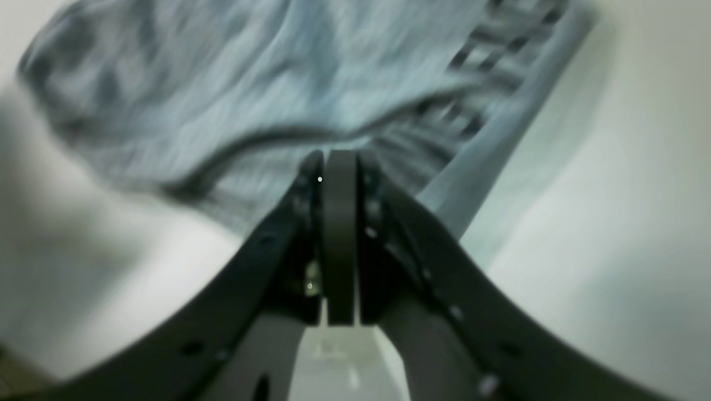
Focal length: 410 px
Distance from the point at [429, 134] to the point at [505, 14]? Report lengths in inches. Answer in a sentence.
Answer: The vector from the point at [505, 14] to the point at [429, 134] has a length of 2.9 inches.
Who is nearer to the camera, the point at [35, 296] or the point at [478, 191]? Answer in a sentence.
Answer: Out of the point at [35, 296] and the point at [478, 191], closest to the camera is the point at [478, 191].
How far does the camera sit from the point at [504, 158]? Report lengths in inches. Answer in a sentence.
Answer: The point at [504, 158] has a depth from the camera of 7.8 inches.
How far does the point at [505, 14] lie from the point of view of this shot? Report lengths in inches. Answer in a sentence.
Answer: Measured from the camera, the point at [505, 14] is 8.1 inches away.
